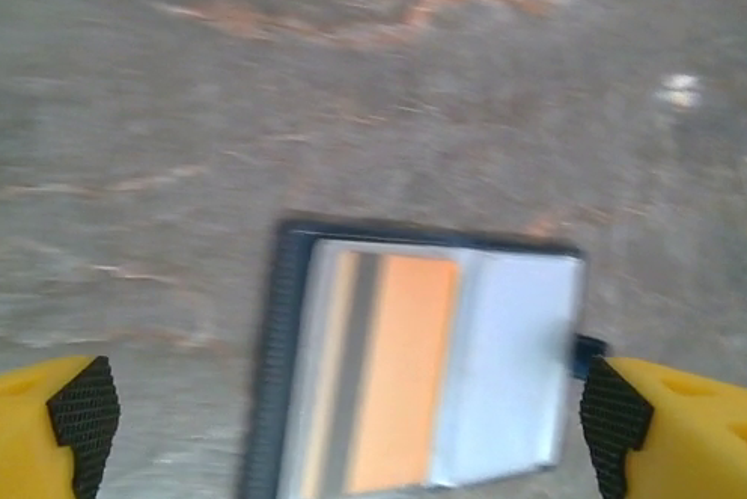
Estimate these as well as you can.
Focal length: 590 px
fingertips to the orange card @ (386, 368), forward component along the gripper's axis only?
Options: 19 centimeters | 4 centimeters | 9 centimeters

9 centimeters

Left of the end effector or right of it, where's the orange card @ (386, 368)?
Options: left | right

right

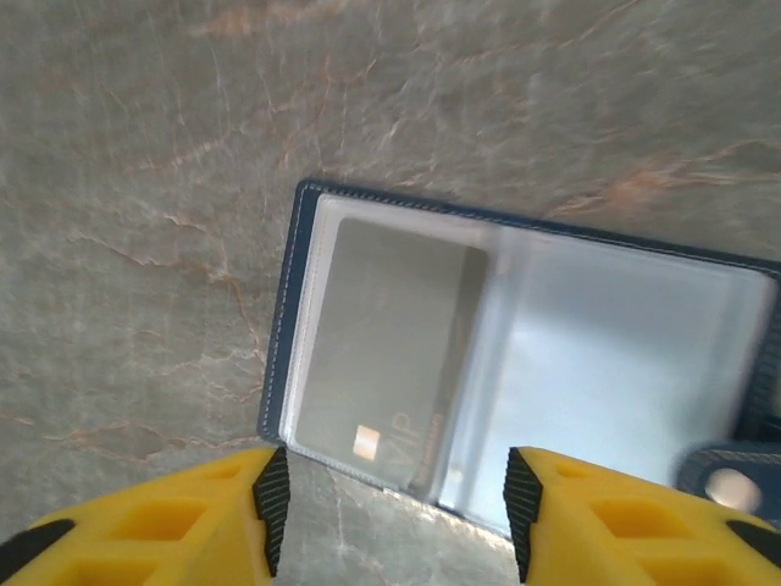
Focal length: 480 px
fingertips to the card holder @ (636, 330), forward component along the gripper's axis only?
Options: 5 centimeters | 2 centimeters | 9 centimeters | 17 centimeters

5 centimeters

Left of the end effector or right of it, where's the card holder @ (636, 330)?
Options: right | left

right

